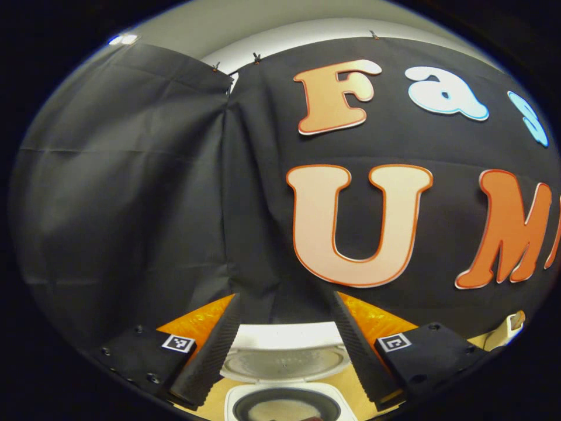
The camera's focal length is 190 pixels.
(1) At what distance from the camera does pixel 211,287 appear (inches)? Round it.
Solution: 21 in
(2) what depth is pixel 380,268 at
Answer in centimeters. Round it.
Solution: 34 cm
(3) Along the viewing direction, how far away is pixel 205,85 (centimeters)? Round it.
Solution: 60 cm
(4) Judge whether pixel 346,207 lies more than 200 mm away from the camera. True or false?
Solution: true
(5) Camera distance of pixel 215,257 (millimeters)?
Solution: 576 mm
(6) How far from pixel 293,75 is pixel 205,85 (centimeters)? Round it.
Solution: 40 cm
